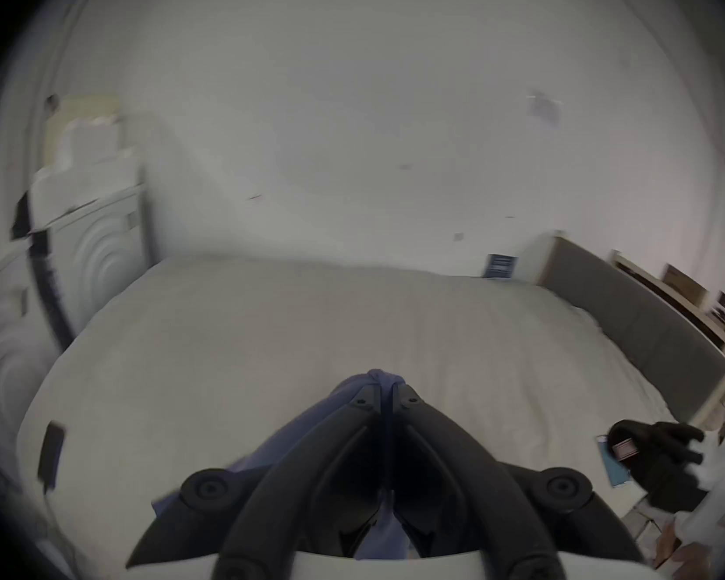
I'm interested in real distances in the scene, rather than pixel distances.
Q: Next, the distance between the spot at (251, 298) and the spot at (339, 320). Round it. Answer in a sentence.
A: The straight-line distance between the spot at (251, 298) and the spot at (339, 320) is 30 cm.
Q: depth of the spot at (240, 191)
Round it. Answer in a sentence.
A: Measured from the camera, the spot at (240, 191) is 99 cm away.
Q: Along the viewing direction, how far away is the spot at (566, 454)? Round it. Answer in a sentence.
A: Judging by eye, the spot at (566, 454) is 35 cm from the camera.
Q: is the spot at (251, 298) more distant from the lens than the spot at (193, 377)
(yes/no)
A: Yes.
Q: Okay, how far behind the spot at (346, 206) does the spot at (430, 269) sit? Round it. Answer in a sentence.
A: Seen from the camera, the spot at (430, 269) lies further off than the spot at (346, 206) by about 17 cm.
